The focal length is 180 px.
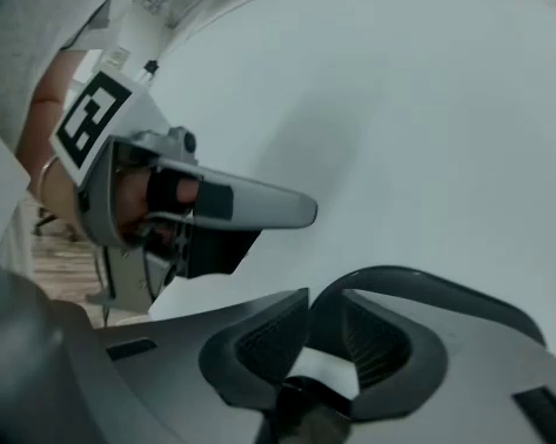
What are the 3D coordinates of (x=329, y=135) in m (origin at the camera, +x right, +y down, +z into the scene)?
(0.092, -0.161, 0.295)

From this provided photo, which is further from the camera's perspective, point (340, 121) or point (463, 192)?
point (340, 121)

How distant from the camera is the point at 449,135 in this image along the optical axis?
0.581ft

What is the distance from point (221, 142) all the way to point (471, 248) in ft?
1.876

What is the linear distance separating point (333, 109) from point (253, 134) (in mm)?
192

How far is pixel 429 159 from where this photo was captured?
7.87 inches

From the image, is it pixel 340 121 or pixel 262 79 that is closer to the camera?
pixel 340 121

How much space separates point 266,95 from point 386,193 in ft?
1.203

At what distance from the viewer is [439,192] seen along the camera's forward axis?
19.4 centimetres

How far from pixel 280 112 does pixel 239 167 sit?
0.516 feet

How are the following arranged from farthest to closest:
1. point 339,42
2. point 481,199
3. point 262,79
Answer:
point 262,79, point 339,42, point 481,199

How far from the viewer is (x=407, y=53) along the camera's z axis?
7.89 inches

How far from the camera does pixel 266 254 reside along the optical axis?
13.67 inches

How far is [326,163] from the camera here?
11.73 inches

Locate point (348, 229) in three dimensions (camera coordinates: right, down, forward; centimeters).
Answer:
(11.4, 1.4, 27.5)

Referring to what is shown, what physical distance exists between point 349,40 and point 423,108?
266mm

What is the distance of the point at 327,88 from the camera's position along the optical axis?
0.299 metres

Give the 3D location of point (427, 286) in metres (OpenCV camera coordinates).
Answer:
(0.201, 0.098, 0.188)

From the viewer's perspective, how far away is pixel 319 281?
0.966 feet

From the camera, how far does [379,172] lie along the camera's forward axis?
0.248 m

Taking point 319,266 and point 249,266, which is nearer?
point 319,266

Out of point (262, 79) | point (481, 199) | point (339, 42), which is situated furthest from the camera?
point (262, 79)

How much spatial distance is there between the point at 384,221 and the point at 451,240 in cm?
10.9
